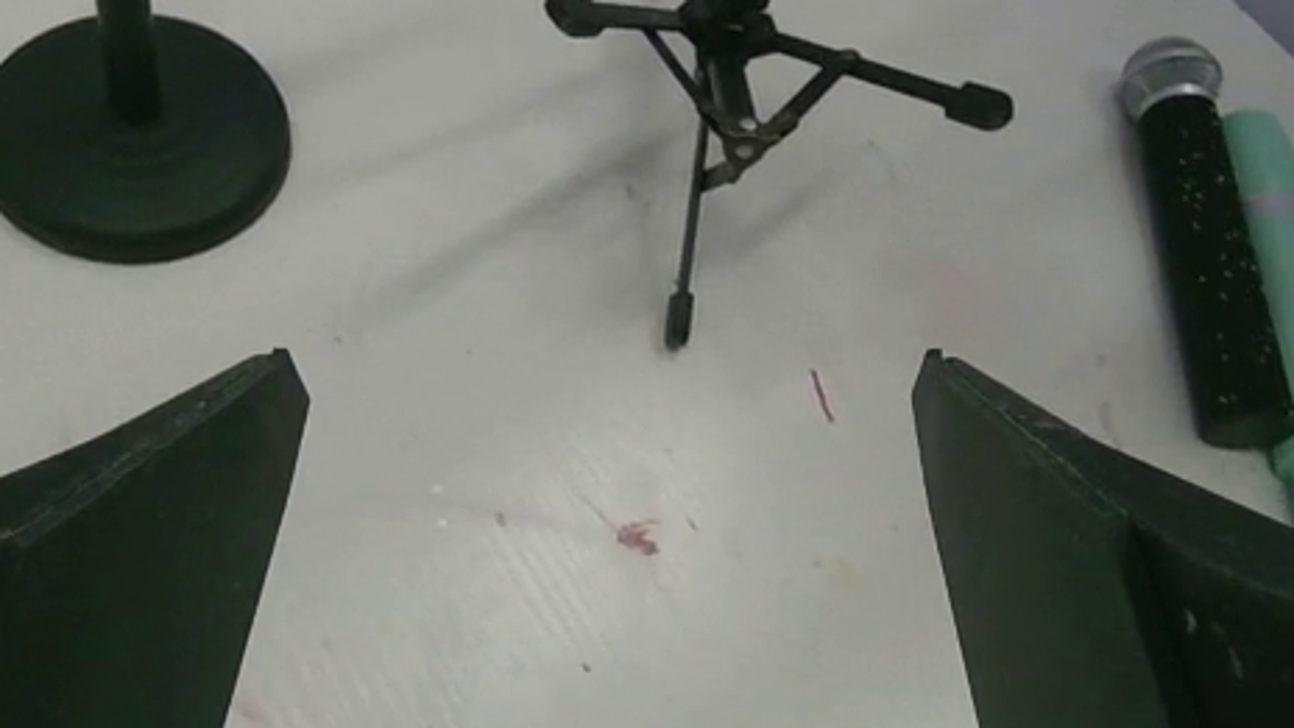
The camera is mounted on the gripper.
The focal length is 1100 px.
**Would a 10 centimeters slot accommodate the black mic at (1242, 403) widthwise? Reply YES or NO.**
YES

**distance from camera to the small tripod stand at (720, 20), in cm? Leave out the unit.**
42.7

